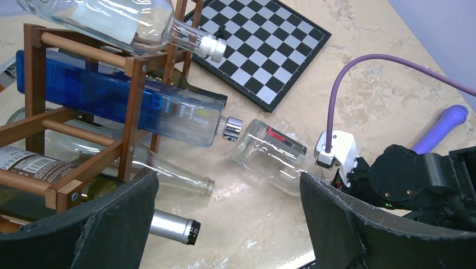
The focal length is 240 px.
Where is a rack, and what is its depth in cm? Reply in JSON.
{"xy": [62, 193], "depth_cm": 19.9}
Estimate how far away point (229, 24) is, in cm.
60.3
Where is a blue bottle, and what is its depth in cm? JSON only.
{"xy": [181, 114], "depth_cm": 32.9}
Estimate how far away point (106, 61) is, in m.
0.27
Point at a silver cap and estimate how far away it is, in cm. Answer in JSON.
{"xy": [233, 124], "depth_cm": 34.3}
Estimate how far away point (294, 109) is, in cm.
56.0
